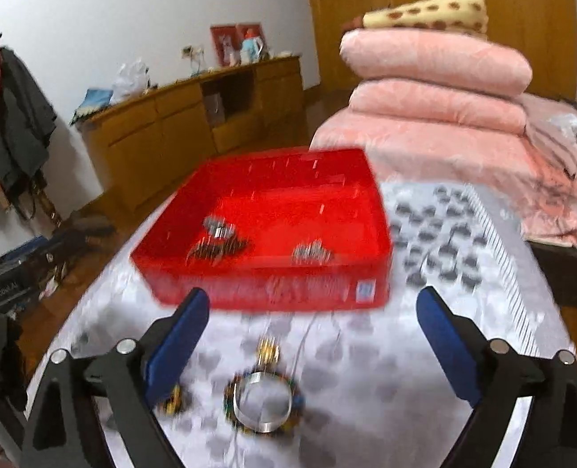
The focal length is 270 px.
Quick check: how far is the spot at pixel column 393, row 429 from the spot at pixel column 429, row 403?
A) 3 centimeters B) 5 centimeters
A)
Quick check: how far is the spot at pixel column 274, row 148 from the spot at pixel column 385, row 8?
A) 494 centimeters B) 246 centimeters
B)
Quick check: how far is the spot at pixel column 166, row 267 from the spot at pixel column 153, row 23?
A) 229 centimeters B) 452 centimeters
A)
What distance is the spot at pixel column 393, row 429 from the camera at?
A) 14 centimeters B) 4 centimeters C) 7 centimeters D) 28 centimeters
A)
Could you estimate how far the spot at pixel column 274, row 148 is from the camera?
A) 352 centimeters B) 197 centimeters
B)
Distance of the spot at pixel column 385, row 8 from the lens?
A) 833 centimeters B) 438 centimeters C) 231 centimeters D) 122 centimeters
C)
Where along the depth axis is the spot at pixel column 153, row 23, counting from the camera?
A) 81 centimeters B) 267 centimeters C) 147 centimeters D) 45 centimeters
C)
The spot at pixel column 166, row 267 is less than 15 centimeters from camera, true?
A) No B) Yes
A)
